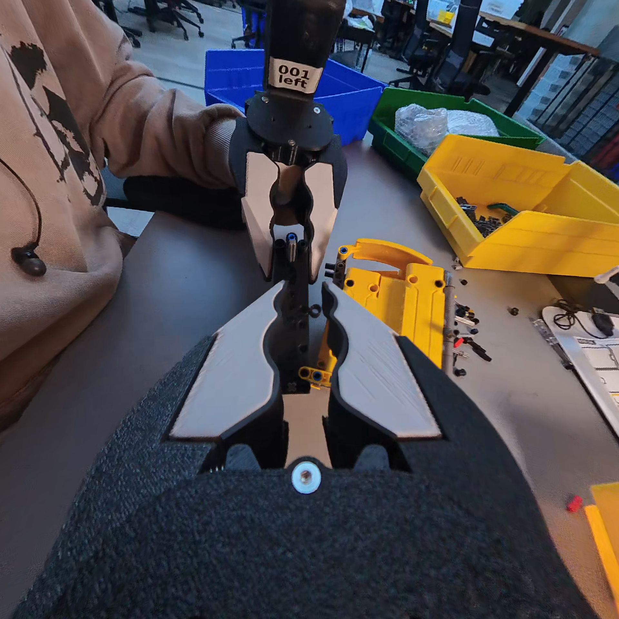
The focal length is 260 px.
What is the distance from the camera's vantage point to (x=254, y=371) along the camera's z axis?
0.263 ft

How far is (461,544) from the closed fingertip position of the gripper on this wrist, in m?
0.12

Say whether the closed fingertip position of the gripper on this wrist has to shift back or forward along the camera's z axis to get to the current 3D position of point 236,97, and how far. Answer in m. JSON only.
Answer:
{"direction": "forward", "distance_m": 0.344}

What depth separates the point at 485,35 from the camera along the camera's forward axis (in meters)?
2.83

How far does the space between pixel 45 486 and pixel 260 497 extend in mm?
200

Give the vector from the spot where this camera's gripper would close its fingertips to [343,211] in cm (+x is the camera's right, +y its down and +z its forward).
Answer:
(5.3, -13.9, 25.4)

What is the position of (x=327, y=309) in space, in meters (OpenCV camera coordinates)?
(0.009, 0.000, 0.126)

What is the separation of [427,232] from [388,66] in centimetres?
617.0

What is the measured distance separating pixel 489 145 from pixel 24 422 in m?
0.66

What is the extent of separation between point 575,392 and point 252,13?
5.11m

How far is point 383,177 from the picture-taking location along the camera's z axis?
0.51 meters

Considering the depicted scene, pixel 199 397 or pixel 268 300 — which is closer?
pixel 199 397

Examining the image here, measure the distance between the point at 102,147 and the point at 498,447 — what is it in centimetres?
46.5

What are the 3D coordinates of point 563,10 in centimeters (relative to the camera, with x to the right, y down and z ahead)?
(398.0, -469.8, 407.6)

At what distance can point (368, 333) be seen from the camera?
0.10m

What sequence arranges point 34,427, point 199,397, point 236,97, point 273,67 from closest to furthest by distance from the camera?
point 199,397, point 34,427, point 273,67, point 236,97

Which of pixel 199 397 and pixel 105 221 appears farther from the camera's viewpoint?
pixel 105 221

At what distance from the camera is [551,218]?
0.996 feet

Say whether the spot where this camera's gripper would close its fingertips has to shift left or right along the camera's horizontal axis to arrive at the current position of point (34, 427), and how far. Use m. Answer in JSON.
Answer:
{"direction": "left", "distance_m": 0.183}

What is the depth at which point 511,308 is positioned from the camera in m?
0.35

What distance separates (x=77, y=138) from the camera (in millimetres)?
263

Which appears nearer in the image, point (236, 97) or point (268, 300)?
point (268, 300)

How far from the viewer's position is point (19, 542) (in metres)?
0.14

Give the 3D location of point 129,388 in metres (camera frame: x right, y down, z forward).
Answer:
(-0.138, 0.060, 0.198)

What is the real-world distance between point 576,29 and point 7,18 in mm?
6873

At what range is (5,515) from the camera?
5.80 inches

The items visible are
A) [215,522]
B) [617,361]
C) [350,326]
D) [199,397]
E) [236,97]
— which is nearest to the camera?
[215,522]
